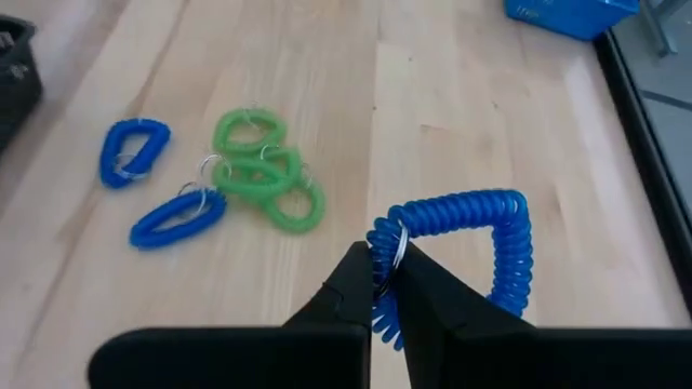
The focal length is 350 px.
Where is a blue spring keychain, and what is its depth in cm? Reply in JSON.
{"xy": [149, 237], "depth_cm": 22.7}
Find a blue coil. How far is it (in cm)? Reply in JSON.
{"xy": [479, 209], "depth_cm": 10.1}
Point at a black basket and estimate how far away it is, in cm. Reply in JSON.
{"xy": [20, 80], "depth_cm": 23.2}
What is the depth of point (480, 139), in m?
0.340
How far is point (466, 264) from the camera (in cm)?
27.8
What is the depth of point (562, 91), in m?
0.406
